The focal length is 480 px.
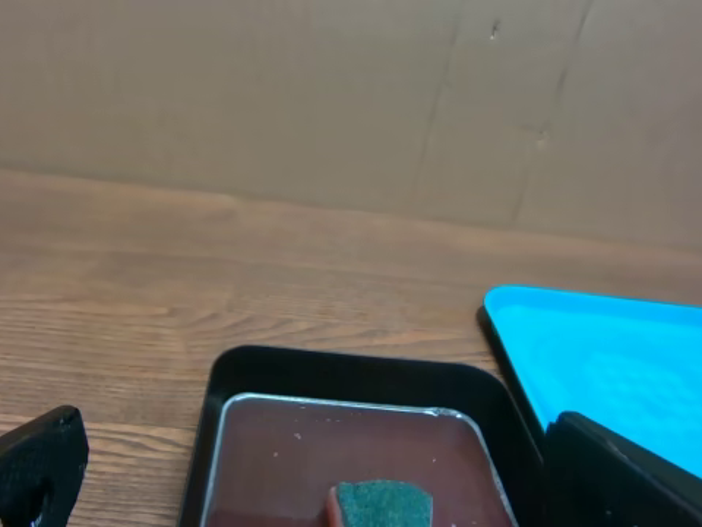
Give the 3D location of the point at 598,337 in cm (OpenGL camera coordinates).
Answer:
(22.9, -6.9, -45.5)

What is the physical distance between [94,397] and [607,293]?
0.518 m

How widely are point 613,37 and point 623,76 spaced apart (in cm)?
4.9

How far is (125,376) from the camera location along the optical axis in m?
0.311

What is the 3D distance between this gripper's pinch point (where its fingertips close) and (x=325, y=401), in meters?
0.232

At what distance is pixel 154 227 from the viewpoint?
49.7cm

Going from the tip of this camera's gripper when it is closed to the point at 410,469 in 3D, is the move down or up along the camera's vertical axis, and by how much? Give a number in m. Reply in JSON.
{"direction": "down", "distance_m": 0.090}

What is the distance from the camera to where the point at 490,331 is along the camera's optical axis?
0.439 m

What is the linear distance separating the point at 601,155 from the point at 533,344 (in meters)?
0.335

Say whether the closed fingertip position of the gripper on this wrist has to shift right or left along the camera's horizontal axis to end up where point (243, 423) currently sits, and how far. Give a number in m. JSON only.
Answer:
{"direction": "left", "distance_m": 0.060}

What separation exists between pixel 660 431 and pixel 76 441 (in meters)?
0.399

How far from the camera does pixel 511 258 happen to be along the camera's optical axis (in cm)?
58.0

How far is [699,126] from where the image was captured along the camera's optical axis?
0.623 m

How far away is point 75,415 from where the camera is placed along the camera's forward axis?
0.089 m

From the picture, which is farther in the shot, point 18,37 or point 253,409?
point 18,37

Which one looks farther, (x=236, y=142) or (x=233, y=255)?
(x=236, y=142)

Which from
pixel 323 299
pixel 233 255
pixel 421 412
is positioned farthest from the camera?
pixel 233 255

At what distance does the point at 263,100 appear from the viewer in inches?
21.99

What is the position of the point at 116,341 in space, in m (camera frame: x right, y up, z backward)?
(-0.173, -0.058, -0.338)

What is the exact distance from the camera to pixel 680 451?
1.130 ft

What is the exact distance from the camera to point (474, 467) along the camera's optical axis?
0.976ft

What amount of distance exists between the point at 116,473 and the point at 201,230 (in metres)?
0.301

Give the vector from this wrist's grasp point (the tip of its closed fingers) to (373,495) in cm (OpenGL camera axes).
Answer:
(1.9, -8.1, -14.1)

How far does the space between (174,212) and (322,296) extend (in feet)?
0.713

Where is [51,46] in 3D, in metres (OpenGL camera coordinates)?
(-0.337, 0.245, -0.508)

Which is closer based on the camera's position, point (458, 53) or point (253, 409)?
point (253, 409)

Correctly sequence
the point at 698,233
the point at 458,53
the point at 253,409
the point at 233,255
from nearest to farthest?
the point at 253,409
the point at 233,255
the point at 458,53
the point at 698,233
